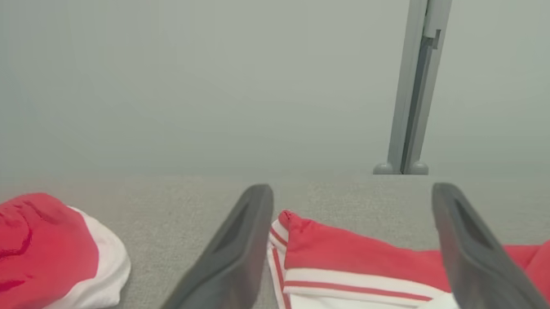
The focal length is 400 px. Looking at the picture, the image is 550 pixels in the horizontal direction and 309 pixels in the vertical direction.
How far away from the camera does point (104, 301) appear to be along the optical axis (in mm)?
269

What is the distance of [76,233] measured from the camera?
33.2cm

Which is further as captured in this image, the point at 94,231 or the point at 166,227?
the point at 166,227

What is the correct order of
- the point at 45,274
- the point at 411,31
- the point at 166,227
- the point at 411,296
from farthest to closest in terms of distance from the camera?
the point at 411,31 → the point at 166,227 → the point at 45,274 → the point at 411,296

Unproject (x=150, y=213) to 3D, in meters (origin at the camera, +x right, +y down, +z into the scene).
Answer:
(-0.109, 0.054, 0.388)

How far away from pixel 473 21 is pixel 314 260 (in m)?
0.589

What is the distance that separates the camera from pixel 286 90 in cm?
72.1

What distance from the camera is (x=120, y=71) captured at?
28.56 inches

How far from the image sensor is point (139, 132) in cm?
77.1

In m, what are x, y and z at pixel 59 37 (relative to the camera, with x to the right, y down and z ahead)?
(-0.332, -0.183, 0.708)

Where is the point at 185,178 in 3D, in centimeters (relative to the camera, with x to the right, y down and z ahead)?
(-9.2, 2.7, 45.3)

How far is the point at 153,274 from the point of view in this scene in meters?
0.306

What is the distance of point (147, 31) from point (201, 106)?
143mm

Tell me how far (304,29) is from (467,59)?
29.9 cm

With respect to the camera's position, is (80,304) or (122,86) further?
(122,86)

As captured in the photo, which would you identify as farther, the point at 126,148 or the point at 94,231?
the point at 126,148

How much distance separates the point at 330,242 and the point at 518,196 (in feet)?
0.892

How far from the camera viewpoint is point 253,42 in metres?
0.691

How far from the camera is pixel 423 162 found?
780mm

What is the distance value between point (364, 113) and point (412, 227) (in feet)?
1.349

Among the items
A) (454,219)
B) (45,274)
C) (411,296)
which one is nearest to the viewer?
(454,219)

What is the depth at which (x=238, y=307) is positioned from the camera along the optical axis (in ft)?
0.266

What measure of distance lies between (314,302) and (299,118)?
1.697ft
